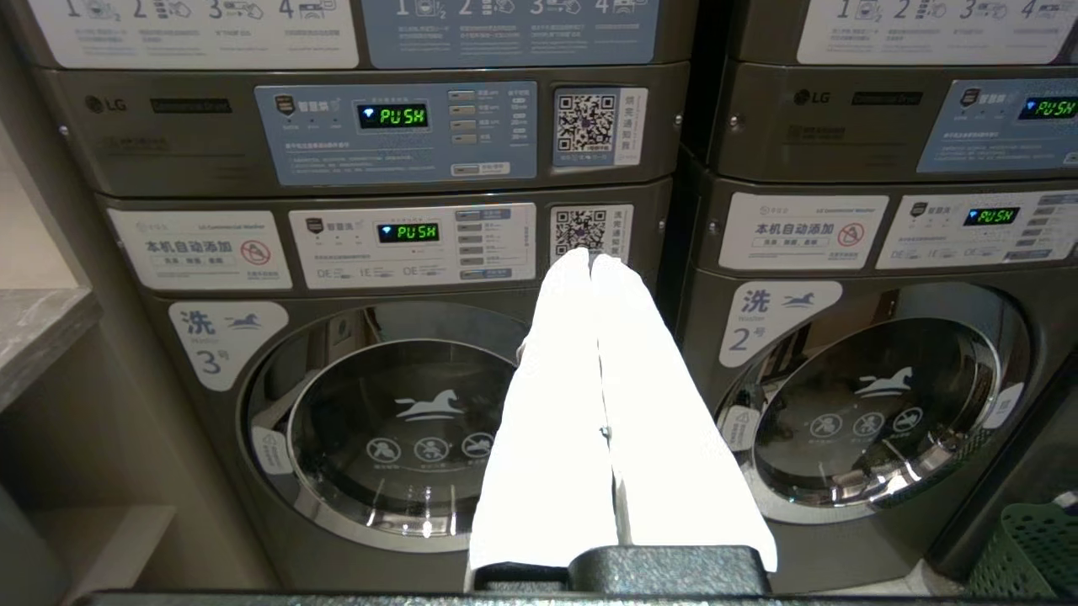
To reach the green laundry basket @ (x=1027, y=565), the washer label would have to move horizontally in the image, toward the right.
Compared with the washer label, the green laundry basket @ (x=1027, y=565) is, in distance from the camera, farther.
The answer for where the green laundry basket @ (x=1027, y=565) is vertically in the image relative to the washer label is down.
